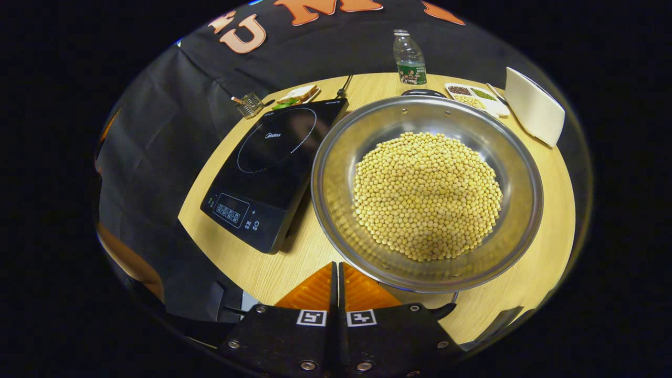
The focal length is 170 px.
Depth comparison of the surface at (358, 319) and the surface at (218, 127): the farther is the surface at (218, 127).
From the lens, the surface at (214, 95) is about 60.7 cm away.
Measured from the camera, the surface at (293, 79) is 58.8 cm away.
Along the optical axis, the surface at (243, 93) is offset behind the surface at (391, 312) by 57.6 cm.
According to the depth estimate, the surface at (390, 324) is 5.5 cm from the camera.
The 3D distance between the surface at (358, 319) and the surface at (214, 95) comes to 115.8 cm.
